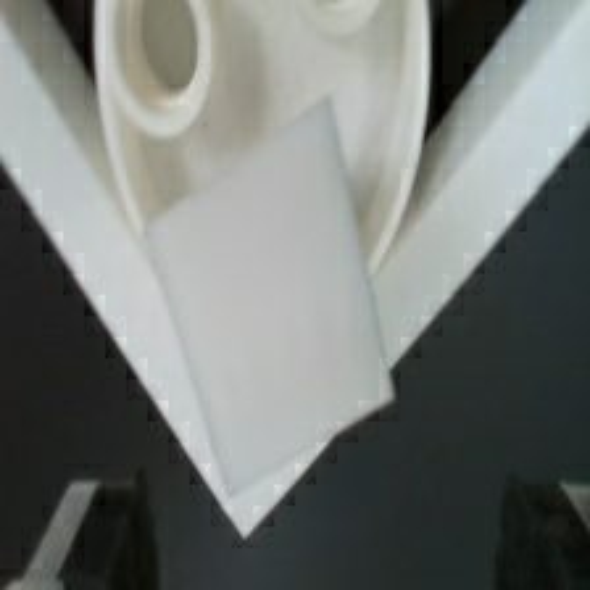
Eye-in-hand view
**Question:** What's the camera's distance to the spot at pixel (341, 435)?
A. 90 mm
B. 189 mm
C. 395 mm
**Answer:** B

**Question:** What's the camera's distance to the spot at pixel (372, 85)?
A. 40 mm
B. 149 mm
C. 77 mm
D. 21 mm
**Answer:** B

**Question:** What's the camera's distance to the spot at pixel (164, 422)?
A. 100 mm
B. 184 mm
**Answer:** B

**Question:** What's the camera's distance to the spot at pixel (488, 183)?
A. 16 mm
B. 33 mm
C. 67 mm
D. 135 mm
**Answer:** D

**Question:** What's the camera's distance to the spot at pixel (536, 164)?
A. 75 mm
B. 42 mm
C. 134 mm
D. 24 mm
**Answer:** C

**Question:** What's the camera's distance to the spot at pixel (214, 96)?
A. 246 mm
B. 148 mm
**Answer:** B

